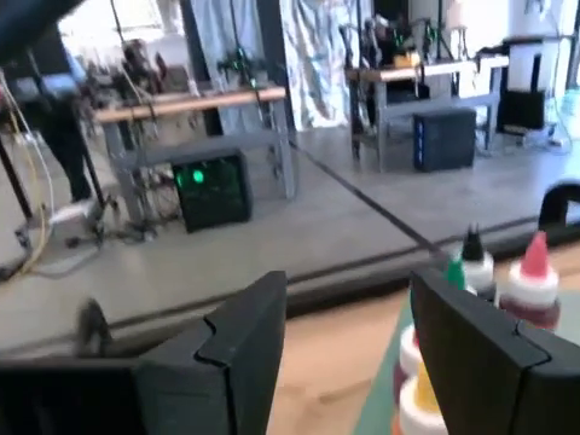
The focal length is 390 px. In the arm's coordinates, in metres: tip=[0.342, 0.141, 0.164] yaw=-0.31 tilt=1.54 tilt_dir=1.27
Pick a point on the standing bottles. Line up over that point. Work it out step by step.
Standing bottles: pixel (518, 278)
Where the gripper would land: below the picture
Error right in the picture ≈ 0.110 m
Error up in the picture ≈ 0.113 m
Picture right, in the arm's axes = (cos(yaw), sin(yaw)) = (cos(-0.31), sin(-0.31)) = (0.952, -0.305)
Picture up, in the arm's axes = (-sin(yaw), cos(yaw)) = (0.305, 0.952)
Move = error right · picture right + error up · picture up = 0.110 · (0.952, -0.305) + 0.113 · (0.305, 0.952) = (0.139, 0.074) m
Goal = tip + move = (0.342, 0.141) + (0.139, 0.074) = (0.481, 0.215) m
Distance to move = √(0.139² + 0.074²) = 0.157 m
Lined up to begin with (within 0.02 m)? 0.157 ≥ 0.02, so no
